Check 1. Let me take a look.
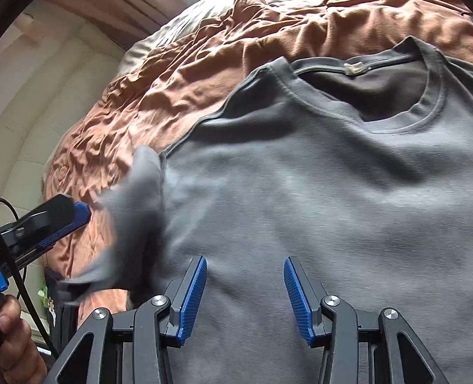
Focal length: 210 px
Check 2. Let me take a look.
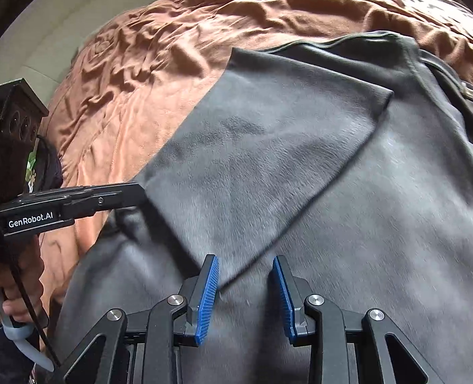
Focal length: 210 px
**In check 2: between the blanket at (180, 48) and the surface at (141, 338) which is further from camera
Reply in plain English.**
The blanket at (180, 48), it's more distant.

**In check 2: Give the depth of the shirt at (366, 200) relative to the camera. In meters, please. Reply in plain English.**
Looks like 0.086 metres.

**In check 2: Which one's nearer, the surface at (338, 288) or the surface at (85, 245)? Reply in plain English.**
The surface at (338, 288) is nearer the lens.

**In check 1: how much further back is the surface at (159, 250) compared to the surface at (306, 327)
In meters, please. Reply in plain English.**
0.117 metres behind.

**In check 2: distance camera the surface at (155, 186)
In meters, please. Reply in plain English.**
Around 0.134 metres.

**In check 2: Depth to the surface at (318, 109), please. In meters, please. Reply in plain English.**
The camera is 0.118 metres from the surface at (318, 109).

